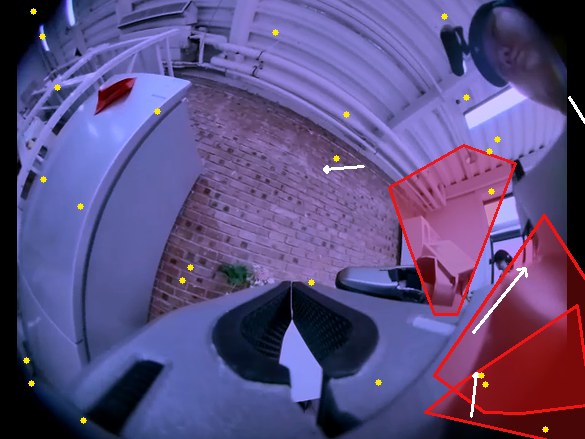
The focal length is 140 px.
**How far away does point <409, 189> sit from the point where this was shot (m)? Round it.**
1.7

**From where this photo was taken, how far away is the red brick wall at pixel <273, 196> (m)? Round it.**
0.9

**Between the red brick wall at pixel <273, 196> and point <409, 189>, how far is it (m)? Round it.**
2.1

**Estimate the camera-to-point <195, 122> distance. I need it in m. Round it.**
0.8

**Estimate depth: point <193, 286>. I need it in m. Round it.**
0.6

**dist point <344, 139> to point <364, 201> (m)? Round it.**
0.7

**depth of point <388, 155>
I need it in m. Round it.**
1.3

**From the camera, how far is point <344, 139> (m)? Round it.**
1.4

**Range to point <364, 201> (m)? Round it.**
1.3

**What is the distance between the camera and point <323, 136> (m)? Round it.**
1.3

